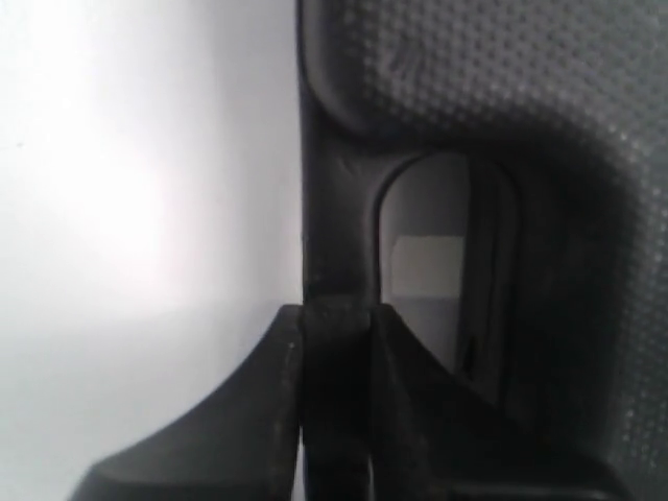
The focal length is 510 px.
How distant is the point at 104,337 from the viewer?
0.134 meters

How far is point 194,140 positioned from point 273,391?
67mm

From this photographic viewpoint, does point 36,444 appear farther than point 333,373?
Yes

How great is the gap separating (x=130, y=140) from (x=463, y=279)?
89 mm

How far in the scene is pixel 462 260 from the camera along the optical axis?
0.133m

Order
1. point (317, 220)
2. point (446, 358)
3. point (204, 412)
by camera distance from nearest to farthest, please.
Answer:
point (204, 412) < point (317, 220) < point (446, 358)

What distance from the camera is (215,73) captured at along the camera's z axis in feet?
0.387

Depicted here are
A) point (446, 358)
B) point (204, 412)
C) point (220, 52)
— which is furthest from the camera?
point (446, 358)

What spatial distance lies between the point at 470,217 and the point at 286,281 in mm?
49

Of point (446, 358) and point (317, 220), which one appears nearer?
point (317, 220)

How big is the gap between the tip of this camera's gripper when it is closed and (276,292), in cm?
2.6

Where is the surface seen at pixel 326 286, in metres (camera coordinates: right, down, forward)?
(-0.001, 0.011, 0.098)

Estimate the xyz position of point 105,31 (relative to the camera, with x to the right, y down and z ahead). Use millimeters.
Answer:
(-50, -43, 114)

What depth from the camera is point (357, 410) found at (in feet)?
0.355

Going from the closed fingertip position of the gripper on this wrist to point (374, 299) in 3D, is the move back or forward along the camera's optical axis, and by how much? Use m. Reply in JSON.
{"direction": "back", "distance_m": 0.019}

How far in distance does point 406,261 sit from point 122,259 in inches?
2.82

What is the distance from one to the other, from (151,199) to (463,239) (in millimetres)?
78

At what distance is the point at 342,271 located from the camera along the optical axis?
3.82 inches

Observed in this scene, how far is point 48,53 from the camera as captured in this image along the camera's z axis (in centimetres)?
11.5

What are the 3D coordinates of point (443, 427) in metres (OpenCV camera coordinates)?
(0.015, 0.026, 0.068)

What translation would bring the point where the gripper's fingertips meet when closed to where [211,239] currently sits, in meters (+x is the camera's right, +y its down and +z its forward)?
(-0.032, -0.029, 0.009)

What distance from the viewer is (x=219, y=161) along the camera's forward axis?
0.405 ft

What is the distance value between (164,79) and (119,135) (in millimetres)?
17

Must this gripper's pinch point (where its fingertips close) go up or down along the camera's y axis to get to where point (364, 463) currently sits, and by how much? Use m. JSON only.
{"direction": "down", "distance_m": 0.019}

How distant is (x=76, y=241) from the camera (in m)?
0.127

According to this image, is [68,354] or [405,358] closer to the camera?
[405,358]

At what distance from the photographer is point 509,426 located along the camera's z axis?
70mm
